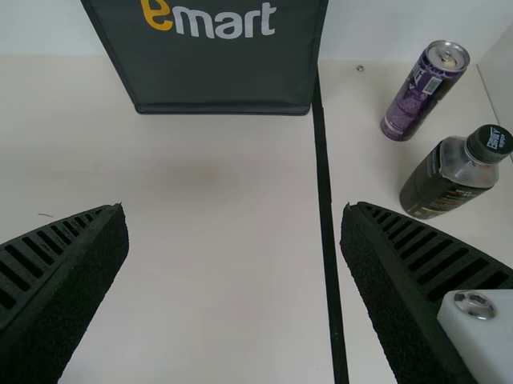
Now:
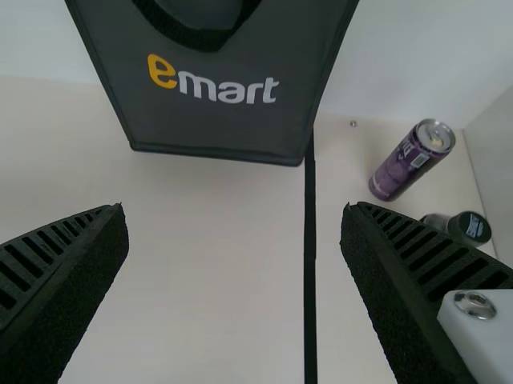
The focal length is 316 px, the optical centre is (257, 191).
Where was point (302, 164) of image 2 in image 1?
[310, 112]
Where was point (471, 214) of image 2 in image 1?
[491, 127]
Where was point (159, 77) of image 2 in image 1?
[154, 18]
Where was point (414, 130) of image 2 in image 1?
[423, 55]
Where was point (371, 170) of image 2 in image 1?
[382, 112]
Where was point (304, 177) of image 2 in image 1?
[313, 126]
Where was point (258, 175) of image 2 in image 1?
[266, 126]
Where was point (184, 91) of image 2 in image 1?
[181, 31]
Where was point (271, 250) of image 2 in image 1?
[285, 196]
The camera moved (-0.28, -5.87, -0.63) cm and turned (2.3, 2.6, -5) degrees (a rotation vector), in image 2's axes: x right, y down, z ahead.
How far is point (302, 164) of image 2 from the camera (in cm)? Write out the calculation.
In image 1: (310, 112)
Lens distortion: small
Corrected for the turn = (310, 112) rotated by (-2.3, -2.6, 5) degrees = (301, 130)
Disparity in y = 130 - 164 = -34 px
Pixels from centre = 130 - 191 = -61 px
Depth = (focal length * move down - pixels from centre * move ahead) / disparity = (316 * (-5.87) - (-61) * (-0.63)) / (-34) = (-1854.92 - 38.43) / (-34) = -1893.35 / (-34) = 55.7 cm
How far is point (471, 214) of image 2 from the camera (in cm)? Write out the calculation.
In image 1: (491, 127)
Lens distortion: small
Corrected for the turn = (491, 127) rotated by (-2.3, -2.6, 5) degrees = (472, 161)
Disparity in y = 161 - 214 = -53 px
Pixels from centre = 161 - 191 = -30 px
Depth = (focal length * move down - pixels from centre * move ahead) / disparity = (316 * (-5.87) - (-30) * (-0.63)) / (-53) = (-1854.92 - 18.9) / (-53) = -1873.82 / (-53) = 35.4 cm
